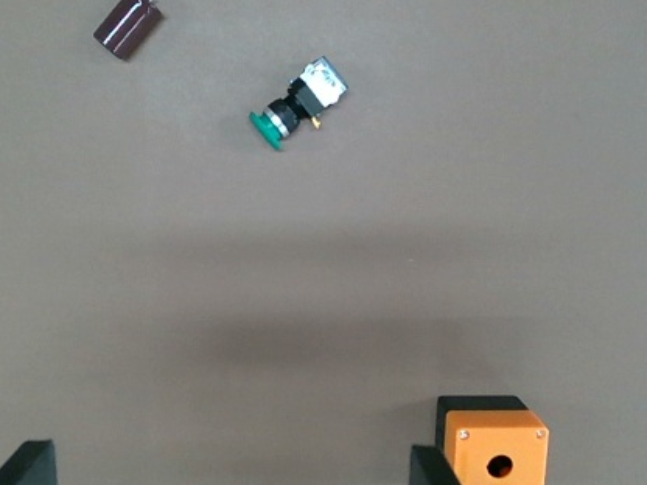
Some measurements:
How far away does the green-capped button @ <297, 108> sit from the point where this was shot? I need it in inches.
19.3 in
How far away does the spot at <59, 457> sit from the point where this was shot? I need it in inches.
21.8 in
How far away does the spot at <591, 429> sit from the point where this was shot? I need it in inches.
23.1 in
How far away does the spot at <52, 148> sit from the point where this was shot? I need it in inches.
19.7 in
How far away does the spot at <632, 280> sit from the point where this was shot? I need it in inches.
22.1 in
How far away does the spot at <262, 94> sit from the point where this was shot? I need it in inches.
19.9 in
